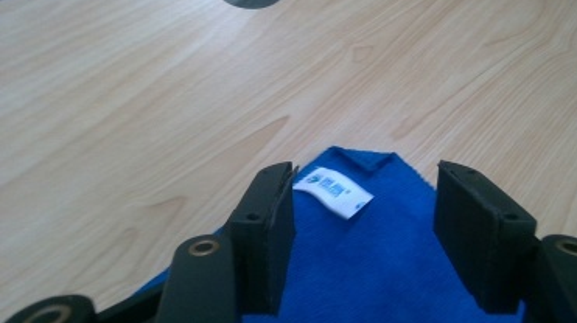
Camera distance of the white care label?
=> around 16.1 cm
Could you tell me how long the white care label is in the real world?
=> around 3.0 cm
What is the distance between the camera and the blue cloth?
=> around 15.4 cm
